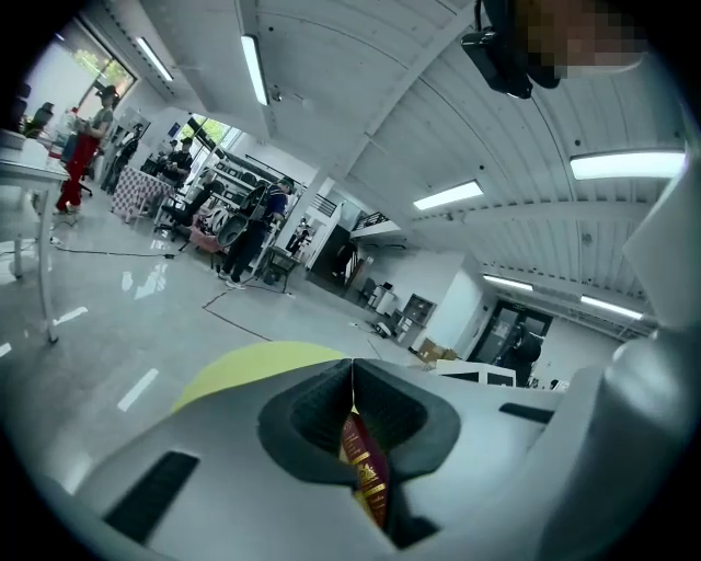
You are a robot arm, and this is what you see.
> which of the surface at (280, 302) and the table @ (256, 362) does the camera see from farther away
the surface at (280, 302)
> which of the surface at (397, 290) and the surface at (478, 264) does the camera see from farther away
the surface at (397, 290)
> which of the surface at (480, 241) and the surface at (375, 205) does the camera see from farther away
the surface at (375, 205)
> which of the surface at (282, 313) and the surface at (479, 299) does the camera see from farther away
the surface at (479, 299)
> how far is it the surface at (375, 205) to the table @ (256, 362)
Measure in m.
3.85 metres
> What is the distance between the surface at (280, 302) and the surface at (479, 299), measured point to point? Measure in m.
4.88 metres
